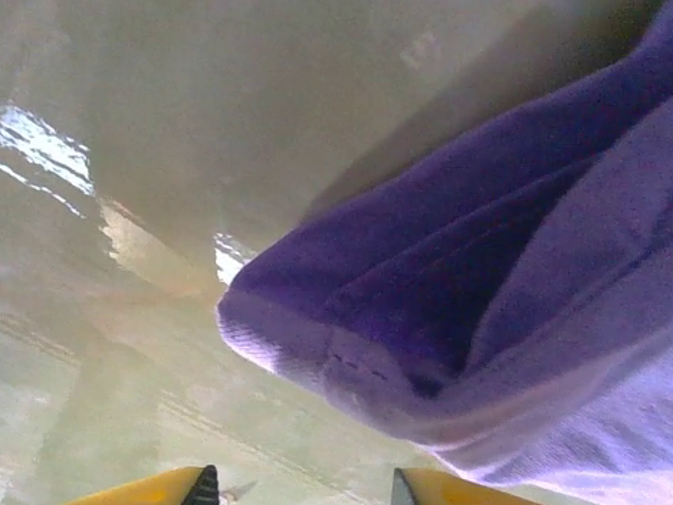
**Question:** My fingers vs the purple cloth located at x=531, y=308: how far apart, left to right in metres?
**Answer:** 0.033 meters right

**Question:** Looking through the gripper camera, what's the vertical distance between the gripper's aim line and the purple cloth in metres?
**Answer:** 0.029 meters up

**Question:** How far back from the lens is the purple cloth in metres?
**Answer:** About 0.082 meters

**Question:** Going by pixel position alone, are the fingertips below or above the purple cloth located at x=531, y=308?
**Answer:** Below

